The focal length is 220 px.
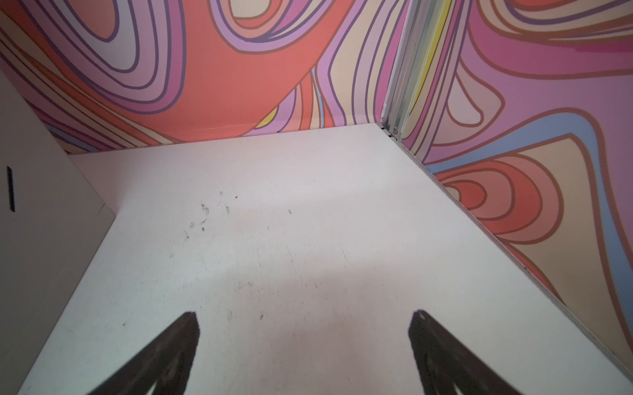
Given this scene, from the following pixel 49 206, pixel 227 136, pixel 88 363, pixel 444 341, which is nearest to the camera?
pixel 444 341

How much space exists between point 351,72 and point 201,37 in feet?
0.813

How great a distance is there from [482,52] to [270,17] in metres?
0.291

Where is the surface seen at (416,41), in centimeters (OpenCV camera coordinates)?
(18.8, -24.2, 36.7)

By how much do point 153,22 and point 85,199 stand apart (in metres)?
0.242

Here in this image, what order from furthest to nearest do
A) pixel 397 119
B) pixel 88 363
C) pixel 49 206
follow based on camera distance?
pixel 397 119, pixel 49 206, pixel 88 363

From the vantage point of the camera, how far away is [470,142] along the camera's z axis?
0.318 metres

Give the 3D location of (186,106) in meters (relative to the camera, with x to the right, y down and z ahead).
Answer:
(-0.195, -0.142, 0.373)

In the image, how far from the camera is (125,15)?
293 millimetres

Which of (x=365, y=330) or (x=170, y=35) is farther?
(x=170, y=35)

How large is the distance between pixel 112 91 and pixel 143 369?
1.374ft

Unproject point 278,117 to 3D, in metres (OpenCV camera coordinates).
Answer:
(-0.046, -0.141, 0.417)

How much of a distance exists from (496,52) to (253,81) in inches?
13.18

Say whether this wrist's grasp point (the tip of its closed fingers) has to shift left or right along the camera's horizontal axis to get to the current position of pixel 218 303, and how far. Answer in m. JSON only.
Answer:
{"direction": "left", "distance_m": 0.071}

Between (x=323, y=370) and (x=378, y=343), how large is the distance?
0.152 ft

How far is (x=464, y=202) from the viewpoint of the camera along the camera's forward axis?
13.43 inches

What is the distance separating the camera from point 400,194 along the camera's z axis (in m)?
0.290

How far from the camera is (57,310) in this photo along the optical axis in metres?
0.177

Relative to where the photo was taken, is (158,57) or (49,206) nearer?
(49,206)

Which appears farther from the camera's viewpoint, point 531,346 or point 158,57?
point 158,57

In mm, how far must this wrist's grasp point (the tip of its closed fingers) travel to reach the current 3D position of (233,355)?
102

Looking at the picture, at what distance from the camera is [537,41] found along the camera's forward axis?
229mm

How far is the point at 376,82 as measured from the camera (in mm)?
421

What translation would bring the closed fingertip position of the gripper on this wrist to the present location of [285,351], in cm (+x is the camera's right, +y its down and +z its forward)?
(-1.2, 5.7, 7.0)

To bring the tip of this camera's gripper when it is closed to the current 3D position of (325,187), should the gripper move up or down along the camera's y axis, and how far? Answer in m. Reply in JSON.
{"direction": "up", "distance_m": 0.062}

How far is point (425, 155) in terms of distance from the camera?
41.0 centimetres

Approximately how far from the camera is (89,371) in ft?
0.506
